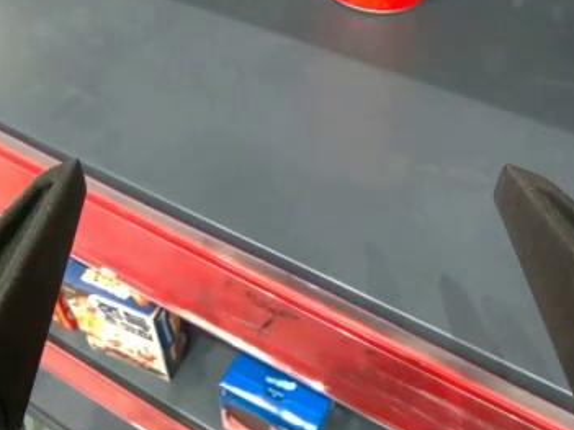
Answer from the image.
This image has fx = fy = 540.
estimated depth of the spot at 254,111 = 30.2cm
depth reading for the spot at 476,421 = 23.3cm
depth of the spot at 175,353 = 57.2cm
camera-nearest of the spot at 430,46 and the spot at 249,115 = the spot at 249,115
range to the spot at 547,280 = 10.7cm
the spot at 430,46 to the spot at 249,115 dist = 13.5cm
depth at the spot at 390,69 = 33.2cm
